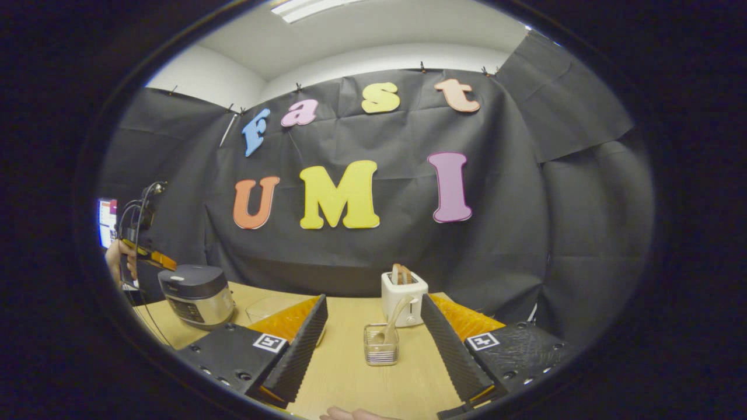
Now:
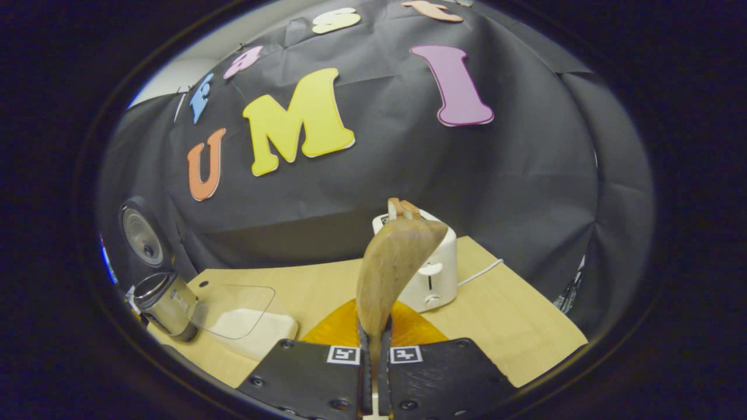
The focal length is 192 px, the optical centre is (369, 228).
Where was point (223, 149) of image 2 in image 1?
[276, 195]
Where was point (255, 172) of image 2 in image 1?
[303, 225]
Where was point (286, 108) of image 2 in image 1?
[336, 186]
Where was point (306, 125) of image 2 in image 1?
[349, 204]
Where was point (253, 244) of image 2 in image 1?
[284, 275]
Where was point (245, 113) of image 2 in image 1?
[302, 175]
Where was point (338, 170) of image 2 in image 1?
[365, 239]
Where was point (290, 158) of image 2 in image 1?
[333, 224]
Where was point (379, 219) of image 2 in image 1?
[386, 274]
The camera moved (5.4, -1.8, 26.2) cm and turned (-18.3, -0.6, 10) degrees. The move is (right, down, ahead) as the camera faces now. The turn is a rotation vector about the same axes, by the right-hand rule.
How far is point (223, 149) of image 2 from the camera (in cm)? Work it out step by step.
Match in image 1: (276, 195)
Lens distortion: too large to triangulate
Depth ≈ 49.0 cm
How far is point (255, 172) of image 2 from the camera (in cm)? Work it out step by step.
Match in image 1: (303, 225)
Lens distortion: too large to triangulate
Depth ≈ 49.2 cm
